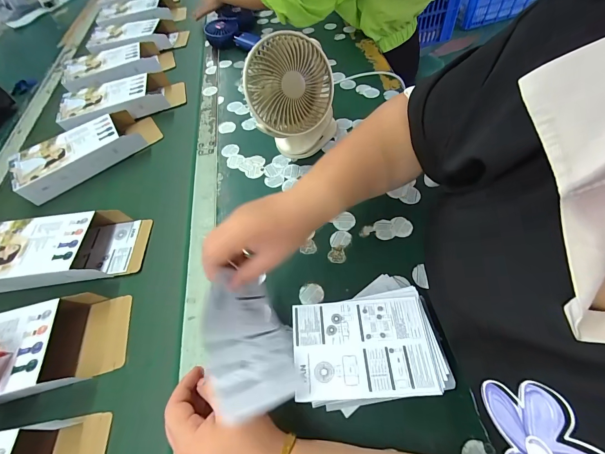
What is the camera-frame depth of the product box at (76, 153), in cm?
58.6
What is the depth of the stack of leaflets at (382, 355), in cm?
34.6
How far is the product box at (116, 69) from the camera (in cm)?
74.6
